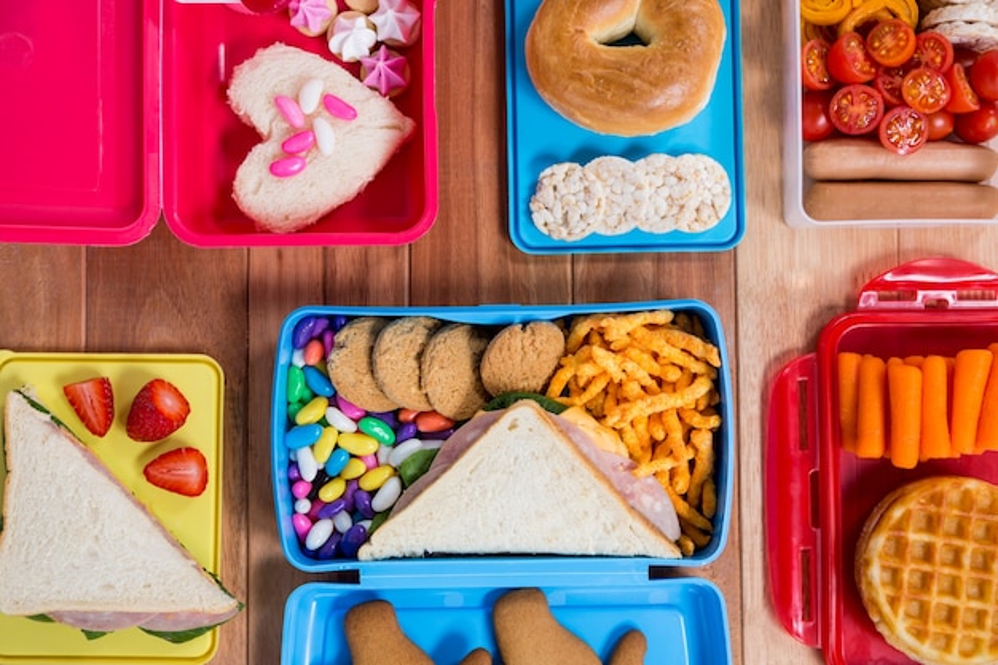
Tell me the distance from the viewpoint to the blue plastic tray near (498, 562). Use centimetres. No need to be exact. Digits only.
67
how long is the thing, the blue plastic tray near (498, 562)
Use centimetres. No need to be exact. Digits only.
22
